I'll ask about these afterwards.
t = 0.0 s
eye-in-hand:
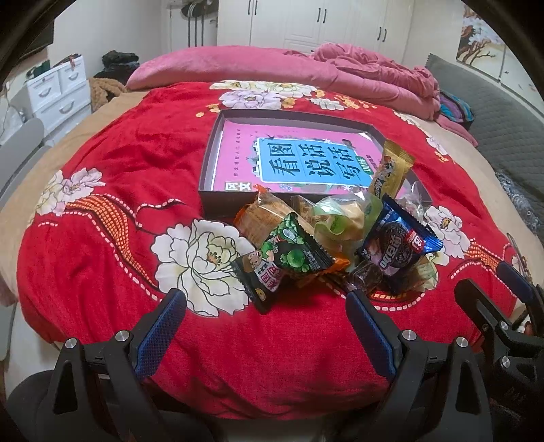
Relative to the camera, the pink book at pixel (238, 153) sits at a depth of 28.5 centimeters.
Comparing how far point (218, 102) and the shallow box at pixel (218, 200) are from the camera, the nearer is the shallow box at pixel (218, 200).
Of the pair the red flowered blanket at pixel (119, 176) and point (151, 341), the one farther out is the red flowered blanket at pixel (119, 176).
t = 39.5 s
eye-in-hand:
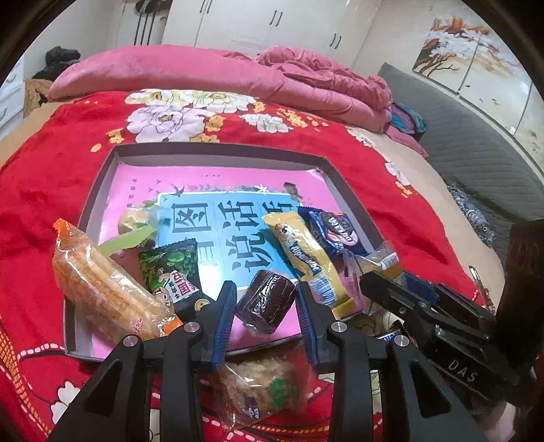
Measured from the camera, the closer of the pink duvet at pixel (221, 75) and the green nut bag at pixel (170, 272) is the green nut bag.
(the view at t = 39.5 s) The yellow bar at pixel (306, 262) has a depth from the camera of 18.1 centimeters.
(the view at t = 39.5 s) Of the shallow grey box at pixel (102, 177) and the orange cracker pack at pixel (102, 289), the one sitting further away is the shallow grey box.
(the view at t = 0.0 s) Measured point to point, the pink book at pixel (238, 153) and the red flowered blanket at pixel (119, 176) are 18.5 centimeters apart.
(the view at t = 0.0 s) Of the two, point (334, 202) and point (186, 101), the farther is point (186, 101).
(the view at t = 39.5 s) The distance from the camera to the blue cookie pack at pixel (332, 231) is 21.0 centimeters.
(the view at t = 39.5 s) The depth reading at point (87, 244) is 8.9 centimeters.
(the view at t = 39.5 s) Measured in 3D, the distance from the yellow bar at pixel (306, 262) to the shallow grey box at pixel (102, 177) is 22.3 centimeters.
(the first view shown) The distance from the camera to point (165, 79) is 53.8 centimeters.
